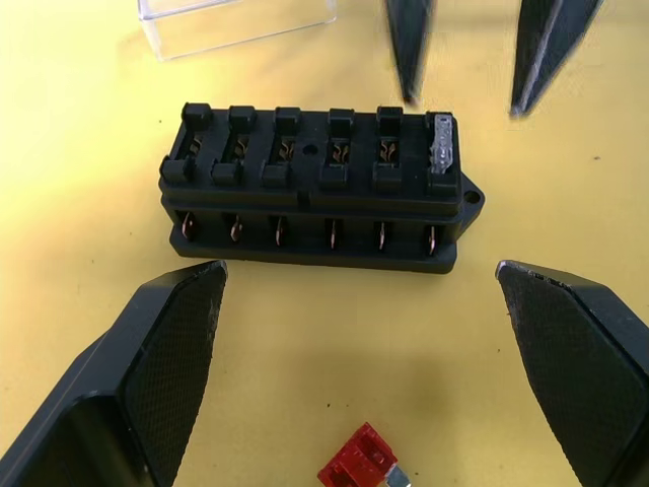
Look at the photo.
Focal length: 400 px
Which of these two is further from the camera: the black fuse box located at (319, 188), pixel (303, 36)? Reply in plain English.
Between pixel (303, 36) and the black fuse box located at (319, 188), the one that lies farther from the camera is pixel (303, 36).
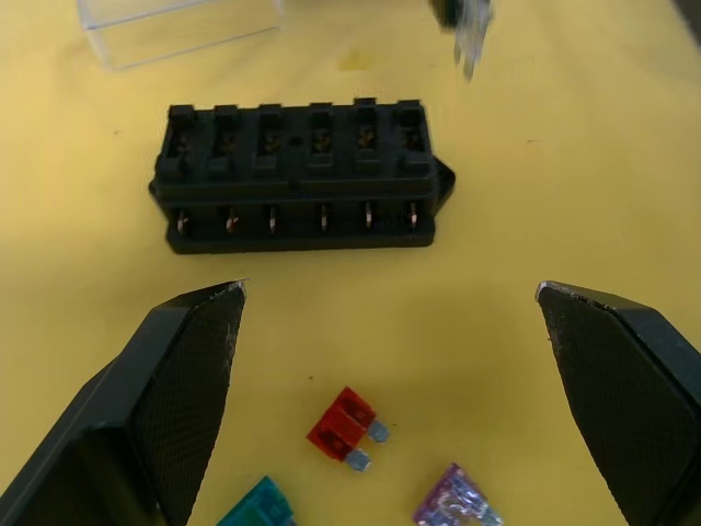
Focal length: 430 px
Which of these two is further from the camera: pixel (310, 79), pixel (343, 127)? Reply in plain English.
Between pixel (343, 127) and pixel (310, 79), the one that lies farther from the camera is pixel (310, 79).
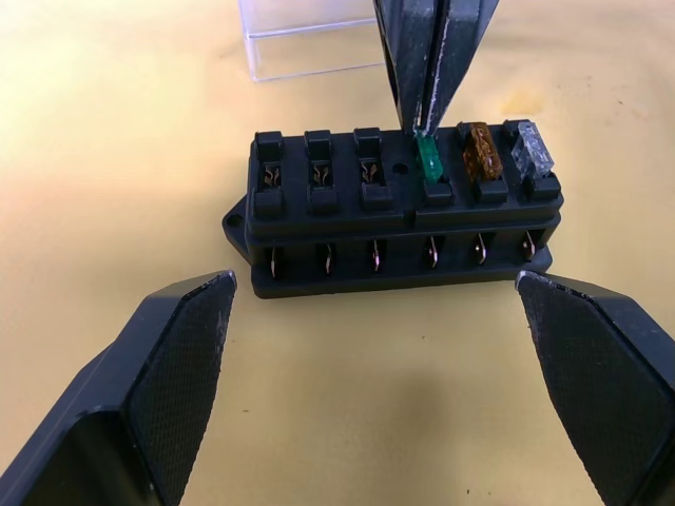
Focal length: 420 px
Which of these two is further from the camera: pixel (287, 448), pixel (149, 329)? Reply in plain English.
Between pixel (149, 329) and pixel (287, 448), the one that lies farther from the camera is pixel (287, 448).
